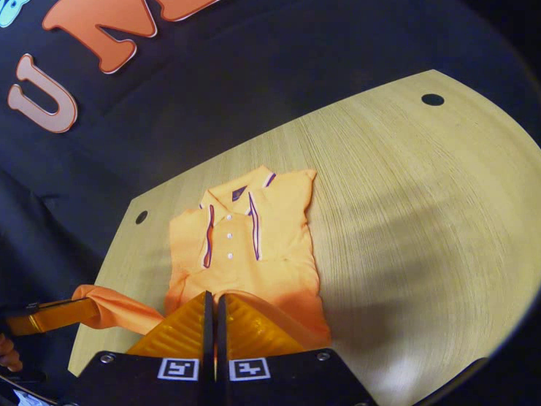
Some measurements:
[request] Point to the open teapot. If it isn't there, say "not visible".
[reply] not visible
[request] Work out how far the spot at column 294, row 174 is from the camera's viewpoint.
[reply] 0.399 m
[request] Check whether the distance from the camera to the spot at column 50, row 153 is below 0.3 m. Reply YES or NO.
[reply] NO
